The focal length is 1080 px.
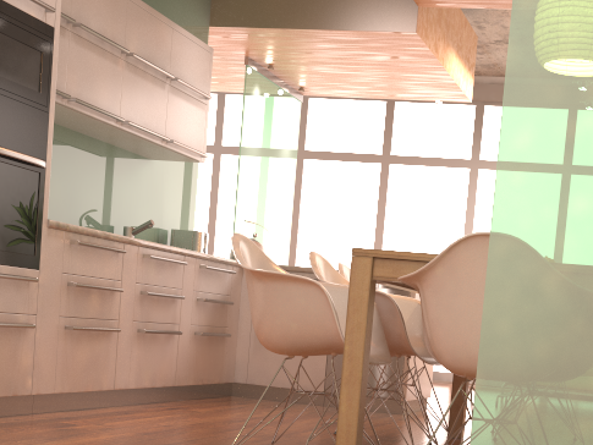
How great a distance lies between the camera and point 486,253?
327 centimetres

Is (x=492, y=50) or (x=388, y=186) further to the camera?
(x=388, y=186)

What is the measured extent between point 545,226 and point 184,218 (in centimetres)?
610

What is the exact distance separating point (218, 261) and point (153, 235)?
35.1 inches

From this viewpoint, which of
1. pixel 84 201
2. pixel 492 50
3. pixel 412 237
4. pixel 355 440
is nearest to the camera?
pixel 355 440

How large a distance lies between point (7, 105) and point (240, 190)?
14.2 ft

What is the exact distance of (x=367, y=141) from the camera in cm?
1254

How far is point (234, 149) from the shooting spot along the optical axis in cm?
1306

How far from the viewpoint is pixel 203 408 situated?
610 centimetres

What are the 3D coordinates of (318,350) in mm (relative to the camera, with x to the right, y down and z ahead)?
(78, 467, 3992)

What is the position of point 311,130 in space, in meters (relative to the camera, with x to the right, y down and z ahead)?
(0.18, -1.03, 12.78)

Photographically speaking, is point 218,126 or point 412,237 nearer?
point 412,237

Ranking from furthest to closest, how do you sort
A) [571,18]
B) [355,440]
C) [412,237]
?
[412,237] → [355,440] → [571,18]

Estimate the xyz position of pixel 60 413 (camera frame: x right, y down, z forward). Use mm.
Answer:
(-1123, 909, 5205)

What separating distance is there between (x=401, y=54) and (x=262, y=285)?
4832 millimetres

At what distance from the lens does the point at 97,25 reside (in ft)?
20.3

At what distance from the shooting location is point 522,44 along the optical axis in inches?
86.5

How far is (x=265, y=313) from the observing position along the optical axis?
4001 mm

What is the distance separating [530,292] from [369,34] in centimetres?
611

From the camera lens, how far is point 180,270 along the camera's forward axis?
6.45 meters

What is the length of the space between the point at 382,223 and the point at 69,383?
24.1 feet

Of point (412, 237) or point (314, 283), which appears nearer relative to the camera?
point (314, 283)

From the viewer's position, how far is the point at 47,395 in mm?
5200
